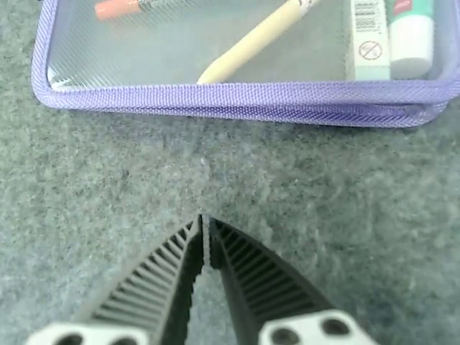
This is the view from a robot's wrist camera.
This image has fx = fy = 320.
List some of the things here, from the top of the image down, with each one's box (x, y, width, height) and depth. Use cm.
1. purple mesh pencil case: [32, 0, 428, 127]; 18.7 cm
2. white glue stick: [388, 0, 47, 79]; 14.7 cm
3. cream marker: [197, 0, 124, 84]; 17.3 cm

